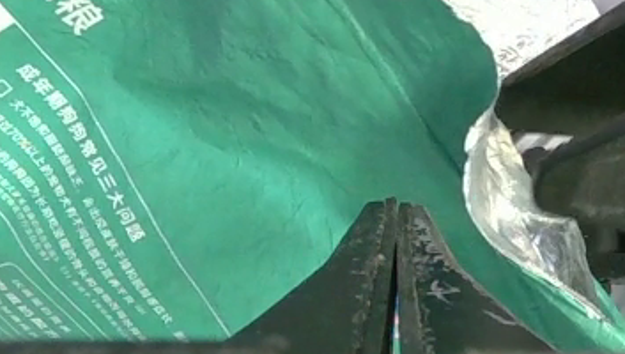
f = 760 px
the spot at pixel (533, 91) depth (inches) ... 6.6
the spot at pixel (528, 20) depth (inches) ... 26.1
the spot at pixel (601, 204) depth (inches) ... 5.8
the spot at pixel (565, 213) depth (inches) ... 5.8
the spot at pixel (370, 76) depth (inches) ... 5.9
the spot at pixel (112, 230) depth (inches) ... 7.1
